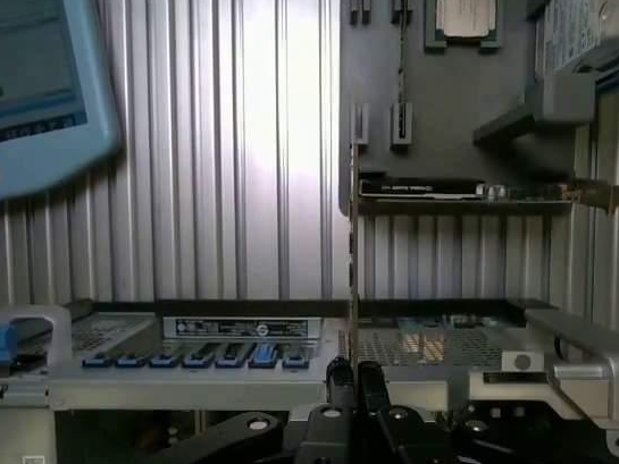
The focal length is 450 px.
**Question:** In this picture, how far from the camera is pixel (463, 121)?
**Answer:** 38.7 centimetres

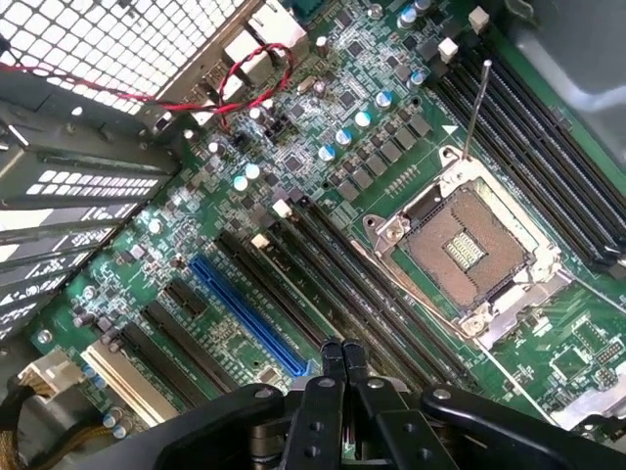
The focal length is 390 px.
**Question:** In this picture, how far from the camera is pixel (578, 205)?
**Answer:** 20.8 centimetres

